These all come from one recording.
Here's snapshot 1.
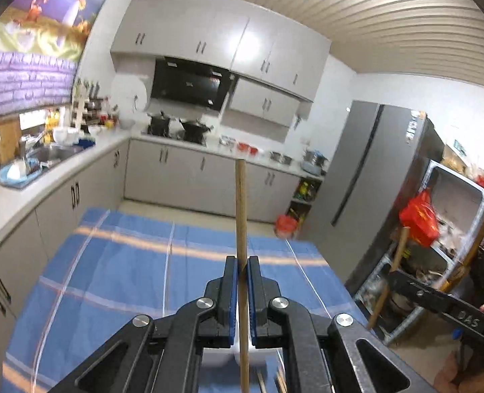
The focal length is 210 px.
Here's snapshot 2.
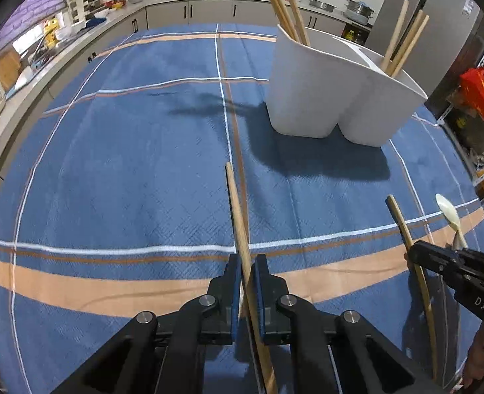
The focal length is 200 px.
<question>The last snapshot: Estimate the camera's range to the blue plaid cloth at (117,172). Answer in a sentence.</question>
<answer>The range from the camera to the blue plaid cloth at (117,172) is 0.15 meters.</answer>
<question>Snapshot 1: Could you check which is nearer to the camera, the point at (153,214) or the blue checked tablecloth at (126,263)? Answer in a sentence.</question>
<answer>Of the point at (153,214) and the blue checked tablecloth at (126,263), the one in front from the camera's view is the blue checked tablecloth at (126,263).</answer>
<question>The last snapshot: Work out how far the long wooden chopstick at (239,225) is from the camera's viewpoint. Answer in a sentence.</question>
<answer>The long wooden chopstick at (239,225) lies at roughly 0.14 meters from the camera.</answer>
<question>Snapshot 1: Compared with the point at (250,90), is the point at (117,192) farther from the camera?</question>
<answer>No</answer>
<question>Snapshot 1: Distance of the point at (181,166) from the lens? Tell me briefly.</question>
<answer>The depth at the point at (181,166) is 2.06 meters.</answer>
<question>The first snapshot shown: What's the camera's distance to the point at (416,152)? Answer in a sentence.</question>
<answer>Looking through the camera, the point at (416,152) is about 1.07 meters away.</answer>
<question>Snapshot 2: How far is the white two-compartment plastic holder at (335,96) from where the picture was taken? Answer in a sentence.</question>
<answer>The estimated depth of the white two-compartment plastic holder at (335,96) from the camera is 0.14 meters.</answer>
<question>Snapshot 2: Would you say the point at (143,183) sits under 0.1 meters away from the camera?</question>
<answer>No</answer>
